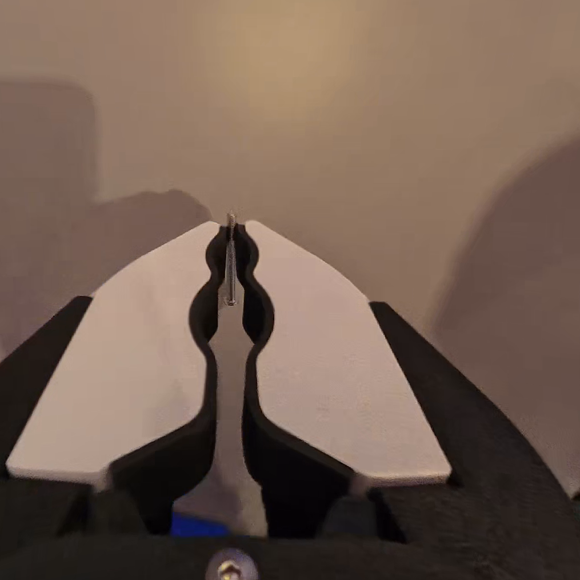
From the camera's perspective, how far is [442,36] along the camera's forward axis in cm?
20.1

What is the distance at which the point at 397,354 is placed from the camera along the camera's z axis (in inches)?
3.46

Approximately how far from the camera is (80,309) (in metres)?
0.09

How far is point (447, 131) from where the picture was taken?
219 mm

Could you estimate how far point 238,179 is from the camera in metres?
0.20

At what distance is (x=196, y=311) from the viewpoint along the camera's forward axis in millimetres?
93

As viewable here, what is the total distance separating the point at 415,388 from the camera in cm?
8.2

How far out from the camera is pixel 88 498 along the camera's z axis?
61mm

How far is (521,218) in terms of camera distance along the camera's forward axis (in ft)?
0.81
